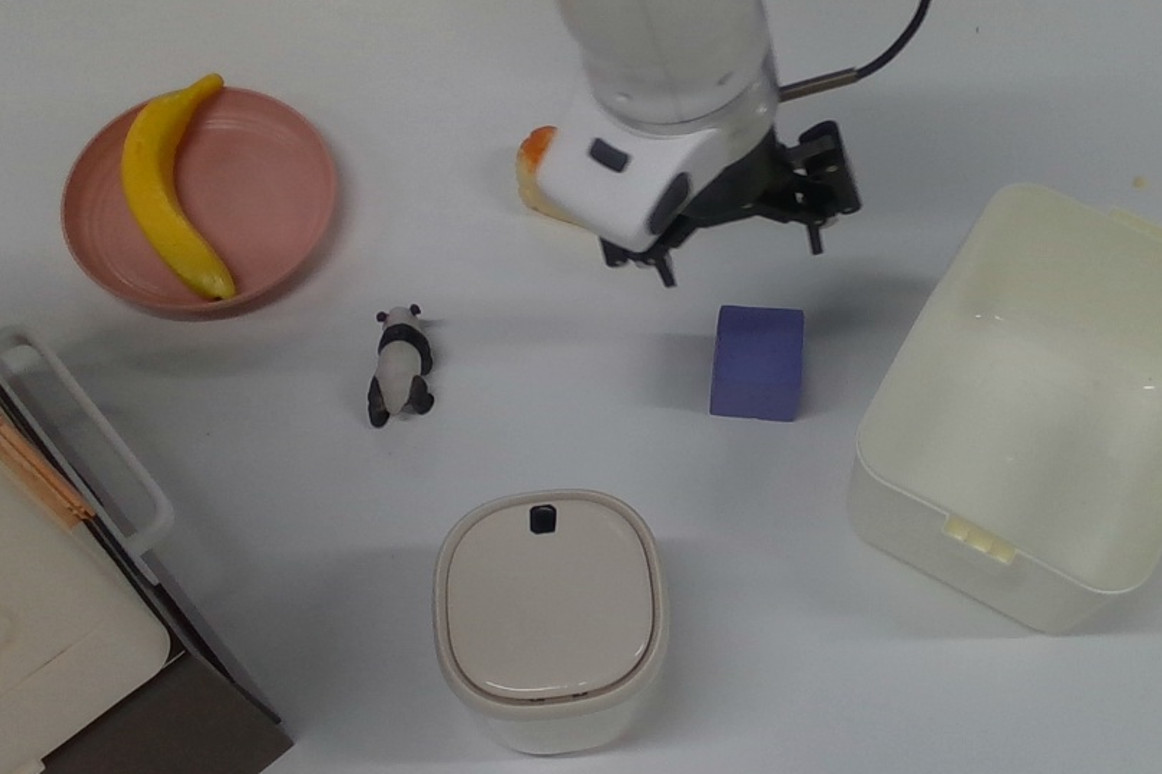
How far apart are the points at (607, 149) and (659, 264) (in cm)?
17.6
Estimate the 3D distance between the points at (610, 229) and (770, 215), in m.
0.15
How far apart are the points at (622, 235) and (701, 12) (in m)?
0.12
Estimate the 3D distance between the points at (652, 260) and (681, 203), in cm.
9.7
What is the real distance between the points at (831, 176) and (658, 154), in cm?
14.6
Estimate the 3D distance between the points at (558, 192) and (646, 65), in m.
0.09
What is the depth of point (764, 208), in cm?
71.4
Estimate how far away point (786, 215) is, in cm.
72.4
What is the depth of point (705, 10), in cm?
52.0
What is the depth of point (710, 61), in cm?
55.5
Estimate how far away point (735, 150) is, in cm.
61.5
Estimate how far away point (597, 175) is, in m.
0.60
